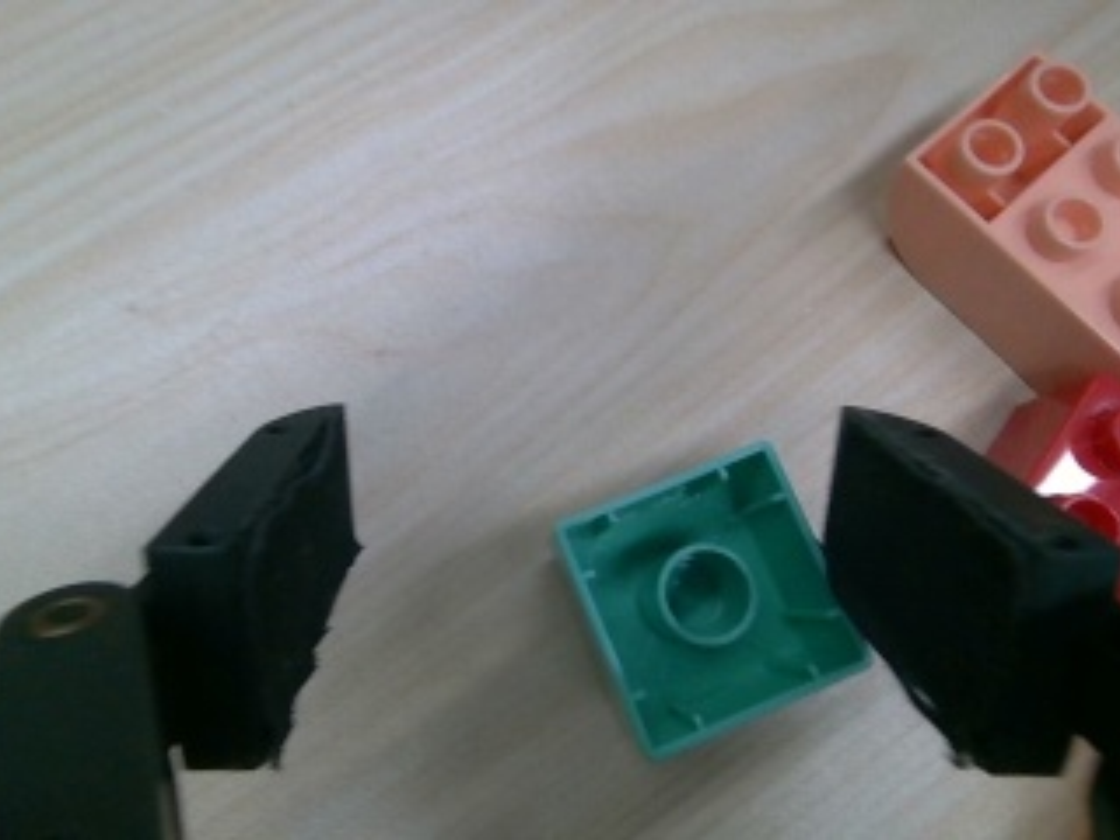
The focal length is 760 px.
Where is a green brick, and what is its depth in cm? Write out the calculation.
Position in the image: (722, 631)
Edge pixels: (662, 485), (760, 713)
Size in pixels = sqrt((760 - 662)^2 + (713 - 485)^2) = 248 px
Real size ≈ 3.5 cm
Distance from the camera = focal length * real size / size in pixels = 760 * 3.5 / 248 = 10.7 cm
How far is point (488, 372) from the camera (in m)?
0.128
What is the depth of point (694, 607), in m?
0.114
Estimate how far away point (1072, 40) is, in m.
0.145
